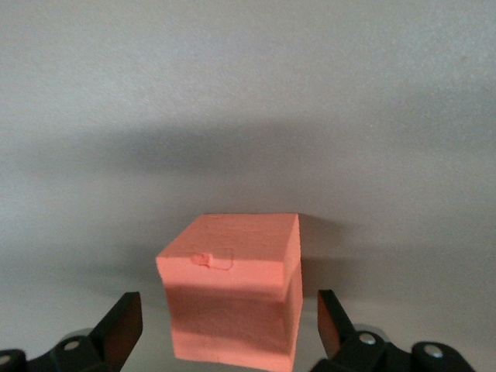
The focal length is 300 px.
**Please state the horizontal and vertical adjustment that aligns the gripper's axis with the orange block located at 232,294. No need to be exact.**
Right by 0cm, then up by 2cm

